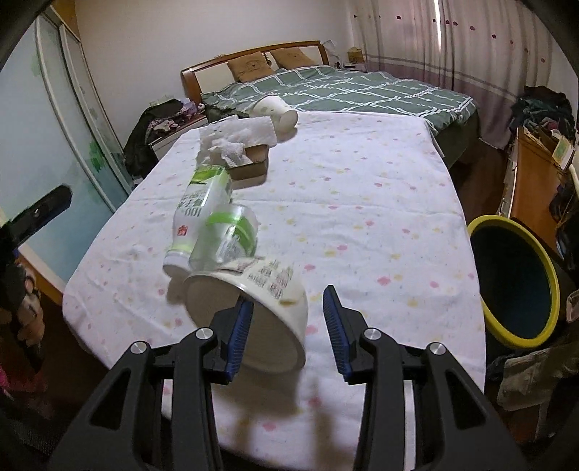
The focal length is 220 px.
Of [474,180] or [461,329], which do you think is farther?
[474,180]

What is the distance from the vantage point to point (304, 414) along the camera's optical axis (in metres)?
0.122

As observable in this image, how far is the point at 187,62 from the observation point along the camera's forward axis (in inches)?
62.60

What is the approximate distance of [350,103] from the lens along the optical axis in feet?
3.540

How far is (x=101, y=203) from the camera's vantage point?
72.8 centimetres

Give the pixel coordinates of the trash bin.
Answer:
(513,279)

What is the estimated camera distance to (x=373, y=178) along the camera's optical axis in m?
0.282

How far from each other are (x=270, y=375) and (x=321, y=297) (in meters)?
0.078

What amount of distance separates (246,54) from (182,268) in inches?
102.56

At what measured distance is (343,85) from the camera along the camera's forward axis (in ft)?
4.772

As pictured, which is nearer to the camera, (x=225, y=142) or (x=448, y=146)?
(x=225, y=142)

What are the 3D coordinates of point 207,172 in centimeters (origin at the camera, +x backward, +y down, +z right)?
(-26.0, -8.2, -10.1)

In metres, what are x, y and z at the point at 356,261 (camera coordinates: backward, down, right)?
(-0.202, 0.023, 0.065)

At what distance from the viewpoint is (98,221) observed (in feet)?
2.095

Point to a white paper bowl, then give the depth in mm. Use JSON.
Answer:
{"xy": [271, 329], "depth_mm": 115}

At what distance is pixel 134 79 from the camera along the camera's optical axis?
136.1 cm

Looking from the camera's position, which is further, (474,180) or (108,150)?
(474,180)

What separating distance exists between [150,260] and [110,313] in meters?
0.093

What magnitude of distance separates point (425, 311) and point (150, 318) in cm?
26.7
